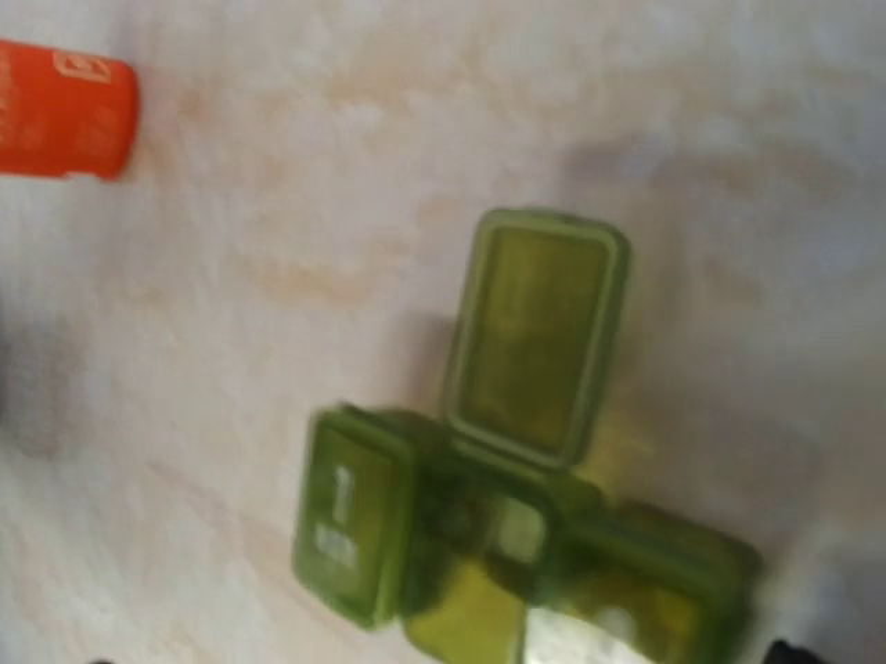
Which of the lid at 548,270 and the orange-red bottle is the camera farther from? The orange-red bottle.
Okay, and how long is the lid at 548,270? 1.6 inches.
